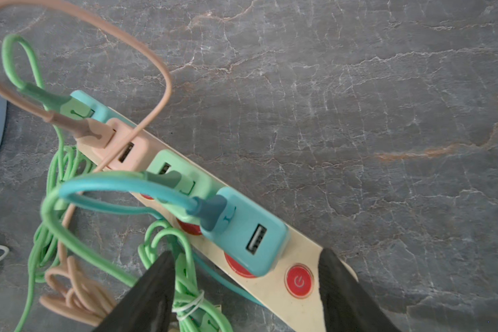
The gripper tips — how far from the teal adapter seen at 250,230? 0.016 metres
